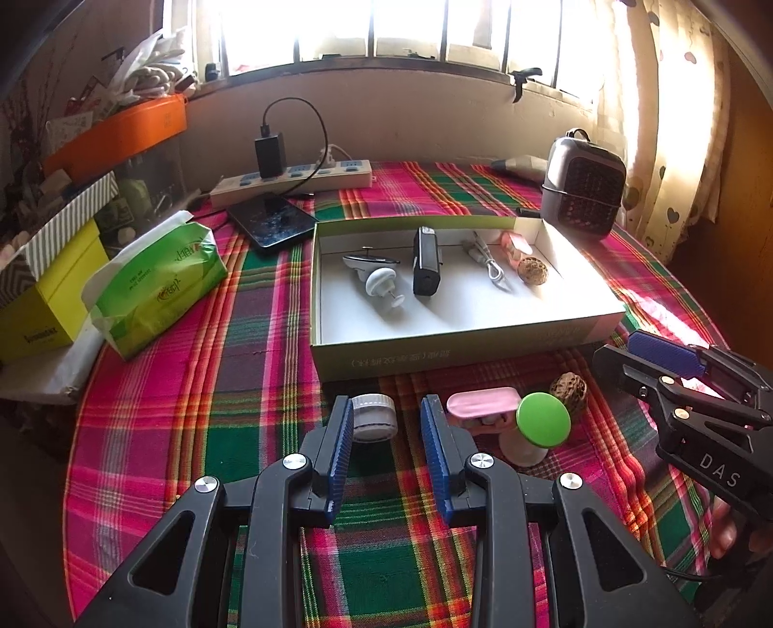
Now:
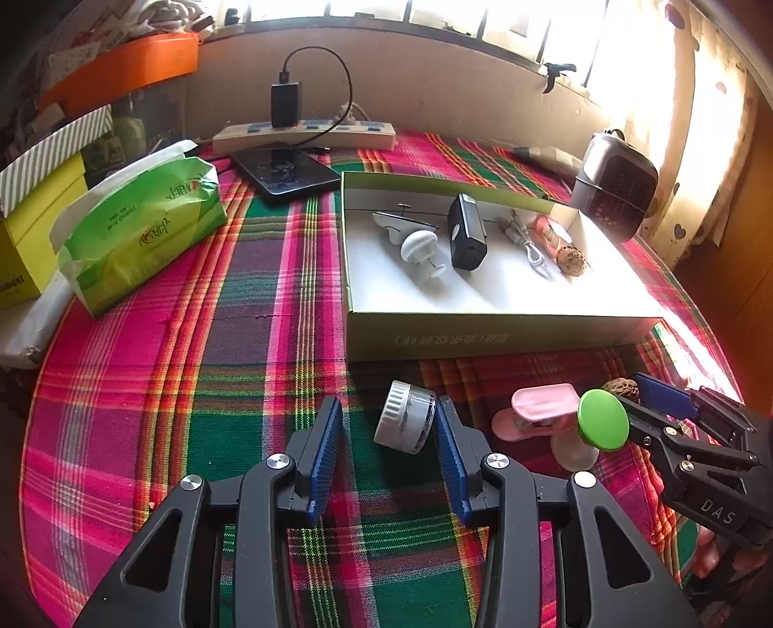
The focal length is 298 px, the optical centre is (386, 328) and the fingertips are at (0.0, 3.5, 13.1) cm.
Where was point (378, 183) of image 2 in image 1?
[348, 229]
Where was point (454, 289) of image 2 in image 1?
[413, 314]
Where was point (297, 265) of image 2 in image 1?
[285, 309]
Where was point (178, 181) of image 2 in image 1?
[183, 245]
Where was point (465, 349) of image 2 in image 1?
[418, 364]
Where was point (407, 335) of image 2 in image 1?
[360, 359]
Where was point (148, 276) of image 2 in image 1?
[168, 326]
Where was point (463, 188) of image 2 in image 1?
[424, 220]
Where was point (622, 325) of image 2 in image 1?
[580, 326]
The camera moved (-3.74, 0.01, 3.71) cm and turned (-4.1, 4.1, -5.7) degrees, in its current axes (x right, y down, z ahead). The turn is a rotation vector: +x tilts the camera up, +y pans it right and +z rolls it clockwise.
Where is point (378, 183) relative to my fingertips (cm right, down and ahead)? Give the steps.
In image 1: (348, 229)
Lens distortion: small
Corrected for the turn = (348, 229) rotated by (4.1, -4.1, 5.7) degrees = (336, 199)
Disparity in x = 336 - 378 = -42 px
Pixels from centre = 336 - 386 = -50 px
Depth = (focal length × move right - pixels from centre × move ahead) / disparity = (298 × (-3.74) - (-50) × 3.71) / (-42) = (-1114.52 - (-185.5)) / (-42) = -929.02 / (-42) = 22.1 cm
Right of the camera ≈ -0.6 cm
Down from the camera ≈ -11.8 cm
Offset = (right, down, depth) - fingertips = (-0.6, -11.8, 22.1) - (0.0, 3.5, 13.1) = (-0.6, -15.3, 9.0) cm
Is that point where the fingertips would close? no
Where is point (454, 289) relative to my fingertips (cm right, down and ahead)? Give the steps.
In image 1: (413, 314)
Lens distortion: small
Corrected for the turn = (413, 314) rotated by (4.1, -4.1, 5.7) degrees = (394, 294)
Disparity in x = 394 - 454 = -60 px
Pixels from centre = 394 - 386 = 8 px
Depth = (focal length × move right - pixels from centre × move ahead) / disparity = (298 × (-3.74) - 8 × 3.71) / (-60) = (-1114.52 - 29.68) / (-60) = -1144.2 / (-60) = 19.1 cm
Right of the camera ≈ 4.5 cm
Down from the camera ≈ -2.6 cm
Offset = (right, down, depth) - fingertips = (4.5, -2.6, 19.1) - (0.0, 3.5, 13.1) = (4.5, -6.1, 6.0) cm
Is that point where the fingertips would close? no
